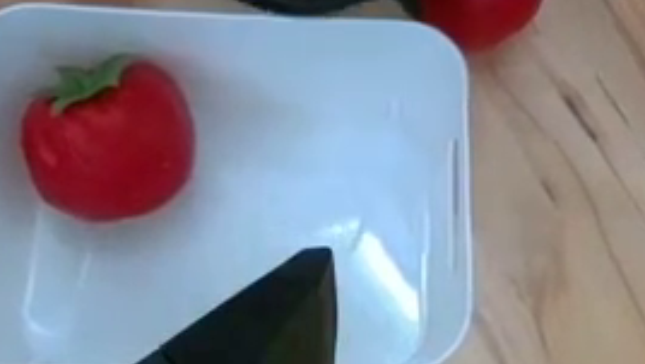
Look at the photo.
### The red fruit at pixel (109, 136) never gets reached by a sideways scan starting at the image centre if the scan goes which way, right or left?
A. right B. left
A.

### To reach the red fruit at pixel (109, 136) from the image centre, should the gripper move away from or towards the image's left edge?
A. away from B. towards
B.

